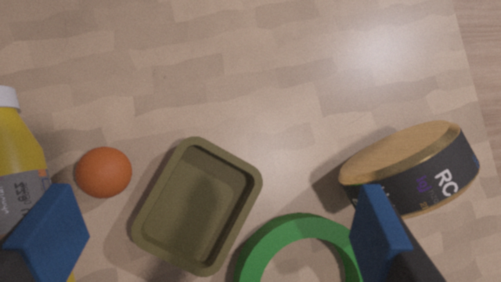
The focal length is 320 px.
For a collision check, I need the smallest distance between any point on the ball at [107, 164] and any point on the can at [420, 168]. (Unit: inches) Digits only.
5.6
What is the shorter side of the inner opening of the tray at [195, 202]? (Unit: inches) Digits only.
2.1
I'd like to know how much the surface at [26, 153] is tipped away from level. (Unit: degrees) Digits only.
58
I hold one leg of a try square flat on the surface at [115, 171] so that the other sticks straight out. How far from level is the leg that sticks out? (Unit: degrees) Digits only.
54
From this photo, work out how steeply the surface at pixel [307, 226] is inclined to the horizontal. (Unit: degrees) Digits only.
0
